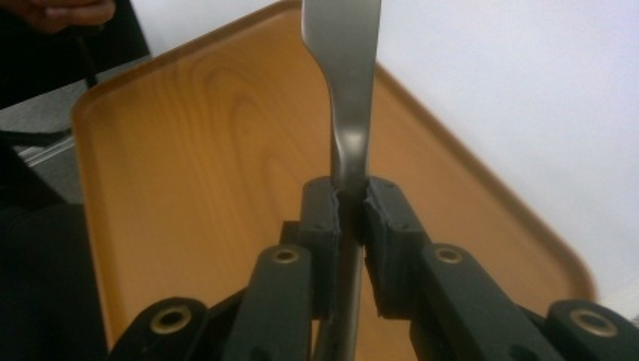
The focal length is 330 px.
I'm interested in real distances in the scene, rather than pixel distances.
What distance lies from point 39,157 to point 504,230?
142.7 cm

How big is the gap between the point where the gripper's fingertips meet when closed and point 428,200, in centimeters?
13.7

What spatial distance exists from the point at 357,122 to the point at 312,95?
0.22m

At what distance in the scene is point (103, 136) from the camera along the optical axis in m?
0.30

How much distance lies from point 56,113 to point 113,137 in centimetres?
125.5

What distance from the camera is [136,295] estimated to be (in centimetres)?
22.6

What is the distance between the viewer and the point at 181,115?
30.3cm

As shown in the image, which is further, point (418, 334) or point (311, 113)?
point (311, 113)

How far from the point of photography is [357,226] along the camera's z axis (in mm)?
90

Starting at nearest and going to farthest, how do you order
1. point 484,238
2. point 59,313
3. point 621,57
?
point 484,238 < point 59,313 < point 621,57

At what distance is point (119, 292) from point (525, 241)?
27.5 centimetres

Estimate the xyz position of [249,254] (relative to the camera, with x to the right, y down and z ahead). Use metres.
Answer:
(-0.049, 0.052, 0.229)

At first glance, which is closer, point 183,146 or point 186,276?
point 186,276

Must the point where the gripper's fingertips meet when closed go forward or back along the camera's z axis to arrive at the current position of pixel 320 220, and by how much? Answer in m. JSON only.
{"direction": "back", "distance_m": 0.038}

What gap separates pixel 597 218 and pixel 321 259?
0.23m

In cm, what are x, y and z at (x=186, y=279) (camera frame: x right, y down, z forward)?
(-9.2, 6.9, 22.7)

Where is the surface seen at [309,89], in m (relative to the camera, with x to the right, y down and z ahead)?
(-0.008, -0.083, 0.298)

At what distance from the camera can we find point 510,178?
0.23 meters

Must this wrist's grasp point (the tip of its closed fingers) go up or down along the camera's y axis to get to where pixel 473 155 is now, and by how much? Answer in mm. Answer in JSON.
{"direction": "up", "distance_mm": 24}

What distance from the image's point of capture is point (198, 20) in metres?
0.37

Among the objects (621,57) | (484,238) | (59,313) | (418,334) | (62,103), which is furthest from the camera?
(62,103)

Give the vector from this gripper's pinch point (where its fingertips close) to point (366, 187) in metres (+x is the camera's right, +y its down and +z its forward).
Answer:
(0.004, -0.005, -0.024)

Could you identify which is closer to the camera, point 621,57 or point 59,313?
point 59,313

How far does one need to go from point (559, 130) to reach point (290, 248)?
267 mm

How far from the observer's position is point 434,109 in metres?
0.27

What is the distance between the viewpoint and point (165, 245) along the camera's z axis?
241mm

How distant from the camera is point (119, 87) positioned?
33.1 centimetres
